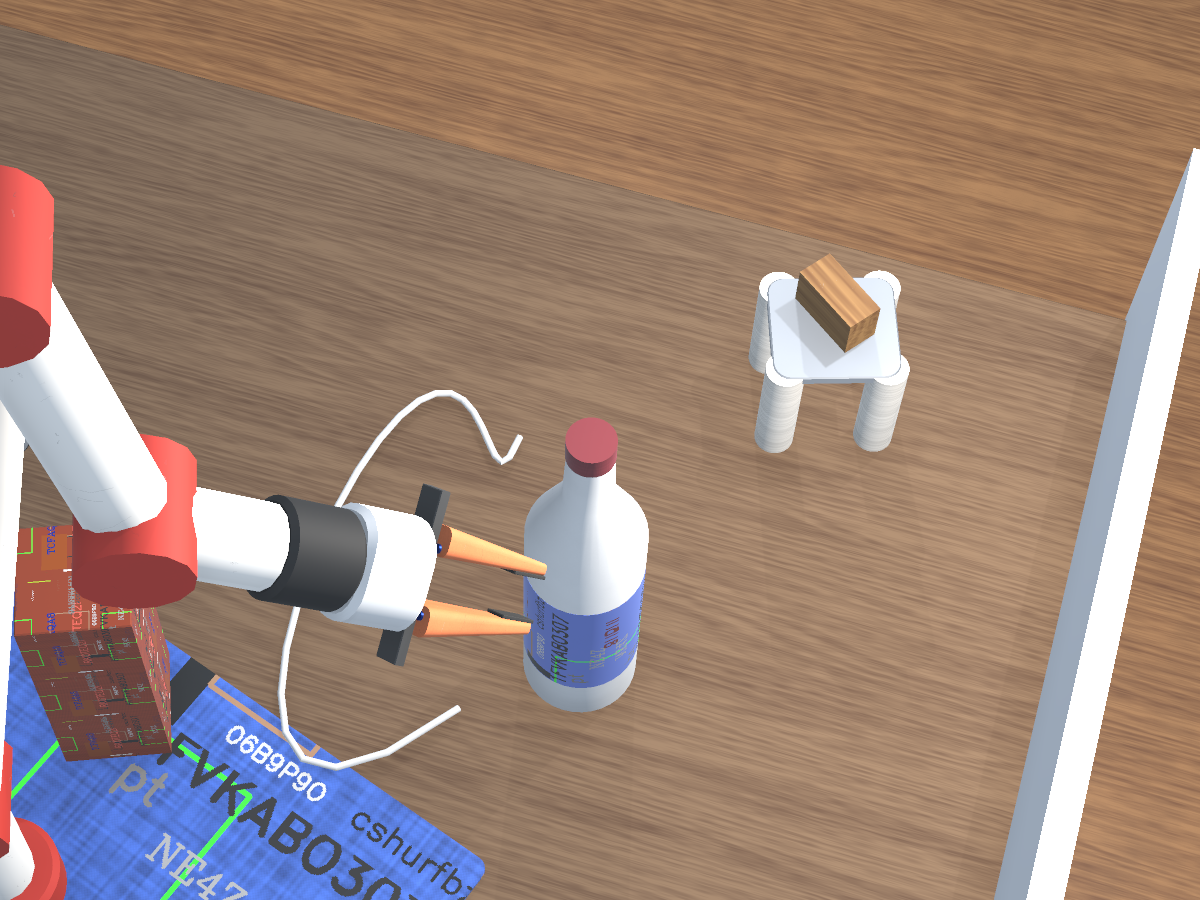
Q1. The box @ <89, 657> is how far from the bottle @ <585, 577>?
A1. My estimate is 0.30m.

Q2. The point at <881, 297> is how far from the block @ <837, 303>?
A2. My estimate is 0.06m.

Q3. The point at <1019, 629> is how far from the point at <762, 72>?
A3. My estimate is 1.39m.

Q4. The point at <575, 614> is how far from the point at <63, 516>?
A4. My estimate is 0.41m.

Q5. The point at <870, 277> is how far from the point at <766, 351>?
A5. My estimate is 0.09m.

